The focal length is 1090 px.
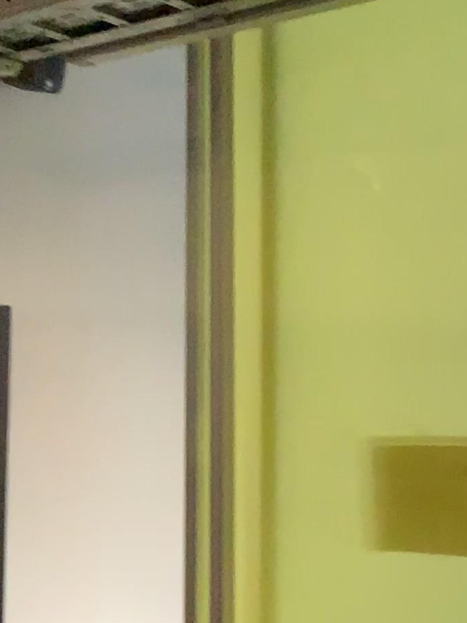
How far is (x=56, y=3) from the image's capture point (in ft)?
6.06

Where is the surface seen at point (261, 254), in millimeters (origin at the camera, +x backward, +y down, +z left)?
(-2430, -127, -64)

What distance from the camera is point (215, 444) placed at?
8.12 ft

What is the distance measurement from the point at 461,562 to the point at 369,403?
361mm

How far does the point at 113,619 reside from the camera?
12.2ft

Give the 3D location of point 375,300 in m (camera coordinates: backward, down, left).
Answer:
(-2.24, -0.02, -0.29)

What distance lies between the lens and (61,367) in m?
3.69

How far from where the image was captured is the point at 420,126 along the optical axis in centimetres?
219

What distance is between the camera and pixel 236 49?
2459 mm

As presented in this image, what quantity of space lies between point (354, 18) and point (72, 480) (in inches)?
79.0

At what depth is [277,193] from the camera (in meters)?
2.41

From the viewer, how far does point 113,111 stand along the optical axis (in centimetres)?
373

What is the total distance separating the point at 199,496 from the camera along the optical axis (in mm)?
2490

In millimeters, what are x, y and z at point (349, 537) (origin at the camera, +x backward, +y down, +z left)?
(-2269, 464, -239)
